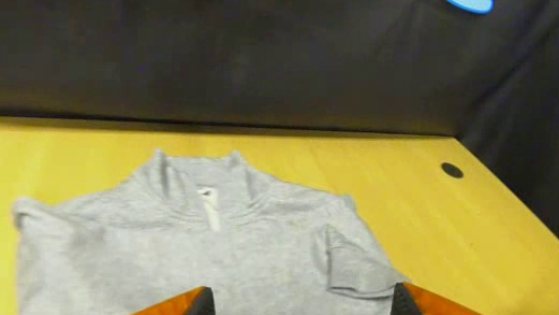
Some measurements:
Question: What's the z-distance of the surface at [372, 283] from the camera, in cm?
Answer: 30.5 centimetres

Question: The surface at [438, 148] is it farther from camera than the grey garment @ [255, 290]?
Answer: yes

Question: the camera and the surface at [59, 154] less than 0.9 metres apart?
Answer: yes

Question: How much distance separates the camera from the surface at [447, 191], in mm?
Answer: 545 millimetres

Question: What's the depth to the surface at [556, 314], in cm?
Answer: 32.6 centimetres

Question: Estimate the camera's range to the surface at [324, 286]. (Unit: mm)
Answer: 311 millimetres

